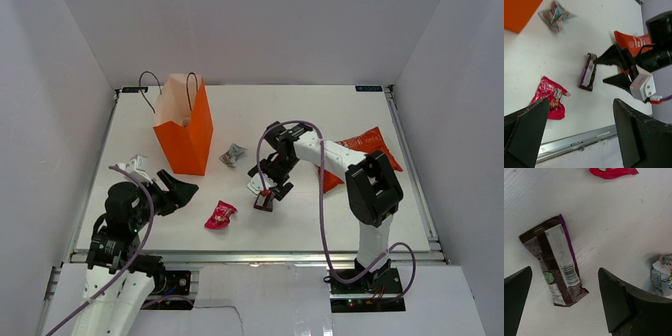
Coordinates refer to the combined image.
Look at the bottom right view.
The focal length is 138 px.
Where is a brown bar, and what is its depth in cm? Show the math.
Location: (554, 269)
Endpoints: (539, 224), (579, 300)
Apparent span = sqrt((579 - 539)^2 + (300 - 224)^2) = 86 px
Physical span ≈ 12.1 cm
Depth = focal length * physical span / apparent span = 138 * 12.1 / 86 = 19.4 cm
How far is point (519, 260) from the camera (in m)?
0.19
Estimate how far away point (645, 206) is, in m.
0.20
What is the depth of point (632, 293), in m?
0.08
